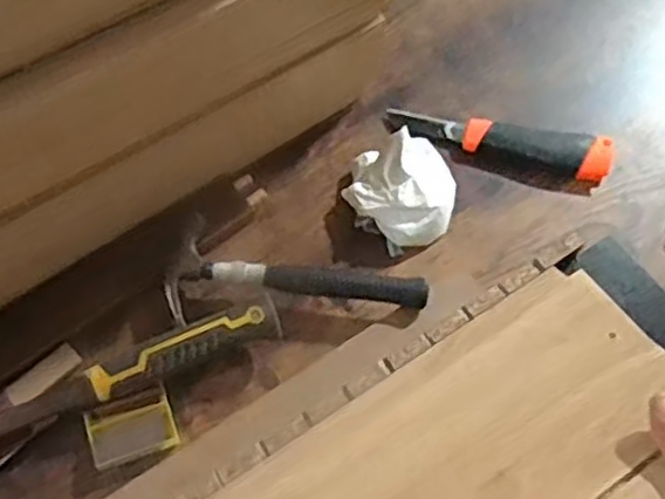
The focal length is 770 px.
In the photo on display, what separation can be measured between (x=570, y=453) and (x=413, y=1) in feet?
1.574

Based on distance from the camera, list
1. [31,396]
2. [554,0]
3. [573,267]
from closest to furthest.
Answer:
[31,396] → [573,267] → [554,0]

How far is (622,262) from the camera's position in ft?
2.092

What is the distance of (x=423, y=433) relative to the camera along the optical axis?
0.529 metres

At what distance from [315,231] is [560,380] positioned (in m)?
0.237

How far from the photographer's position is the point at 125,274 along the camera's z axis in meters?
0.626

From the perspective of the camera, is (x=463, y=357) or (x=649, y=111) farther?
(x=649, y=111)

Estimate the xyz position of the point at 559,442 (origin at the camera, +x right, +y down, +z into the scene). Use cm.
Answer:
(14.8, 12.7, 52.0)

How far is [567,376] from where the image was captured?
552 mm

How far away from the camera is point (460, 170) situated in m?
0.694

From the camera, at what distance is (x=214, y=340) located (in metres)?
0.571

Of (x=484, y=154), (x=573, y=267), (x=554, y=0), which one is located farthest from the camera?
(x=554, y=0)

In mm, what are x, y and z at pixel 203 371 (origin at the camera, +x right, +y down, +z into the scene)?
(-103, 97, 602)

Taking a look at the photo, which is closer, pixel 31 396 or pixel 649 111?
pixel 31 396

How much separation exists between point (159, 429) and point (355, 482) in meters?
0.156

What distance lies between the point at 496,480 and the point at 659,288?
0.754ft

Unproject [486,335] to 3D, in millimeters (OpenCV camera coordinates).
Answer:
(112, 63, 575)

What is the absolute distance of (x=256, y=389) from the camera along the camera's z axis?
1.945 ft

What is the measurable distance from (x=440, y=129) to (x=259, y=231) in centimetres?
19.5

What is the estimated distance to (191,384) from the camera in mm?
596

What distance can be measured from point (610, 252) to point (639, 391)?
13.7 centimetres

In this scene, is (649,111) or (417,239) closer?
(417,239)

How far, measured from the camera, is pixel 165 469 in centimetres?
54.7
